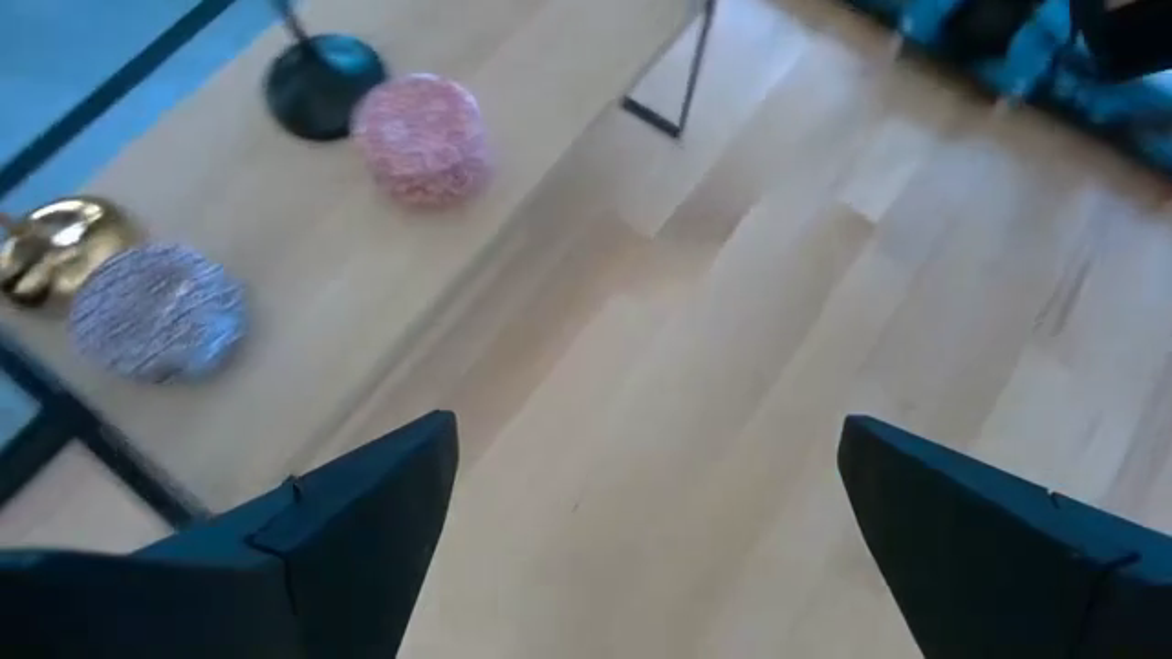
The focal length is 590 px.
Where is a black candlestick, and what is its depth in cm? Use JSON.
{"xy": [326, 70], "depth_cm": 31.5}
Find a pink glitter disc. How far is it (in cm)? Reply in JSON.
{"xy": [416, 130], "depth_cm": 28.1}
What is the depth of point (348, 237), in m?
0.306
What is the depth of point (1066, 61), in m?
0.502
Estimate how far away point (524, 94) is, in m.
0.336
